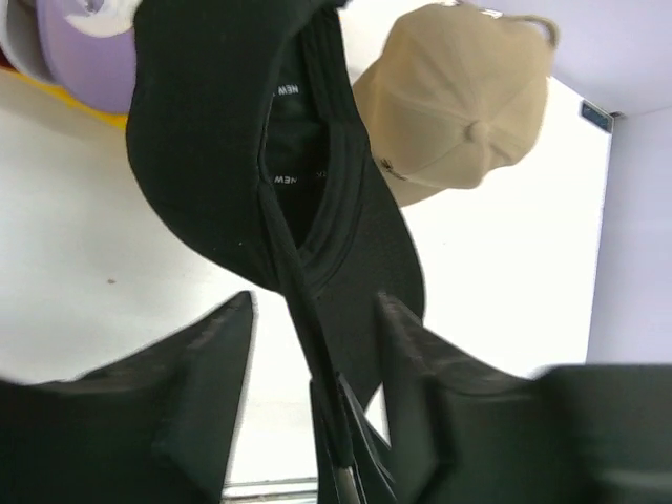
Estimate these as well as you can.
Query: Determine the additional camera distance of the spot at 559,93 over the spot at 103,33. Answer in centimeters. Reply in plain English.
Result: Relative to the camera, the spot at 559,93 is deeper than the spot at 103,33 by 39.4 centimeters.
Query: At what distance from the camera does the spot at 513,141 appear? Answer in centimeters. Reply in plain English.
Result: The range from the camera to the spot at 513,141 is 36.3 centimeters.
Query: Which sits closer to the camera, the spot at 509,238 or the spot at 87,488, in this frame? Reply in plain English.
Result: In the depth comparison of the spot at 509,238 and the spot at 87,488, the closer one is the spot at 87,488.
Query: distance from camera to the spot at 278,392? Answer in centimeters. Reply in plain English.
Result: In this image, the depth of the spot at 278,392 is roughly 50.6 centimeters.
